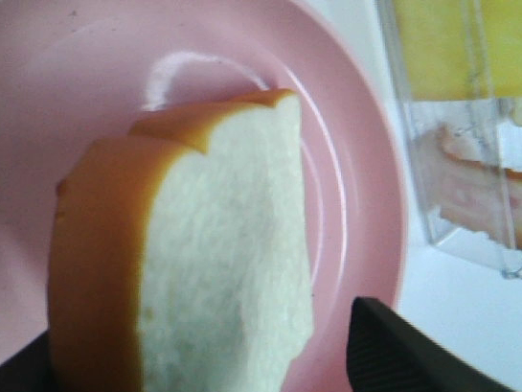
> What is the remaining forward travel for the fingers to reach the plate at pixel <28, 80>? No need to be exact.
Something like 5 cm.
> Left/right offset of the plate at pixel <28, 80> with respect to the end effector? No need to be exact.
Estimate: 6 cm left.
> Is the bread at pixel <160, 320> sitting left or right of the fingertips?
Left, that's it.
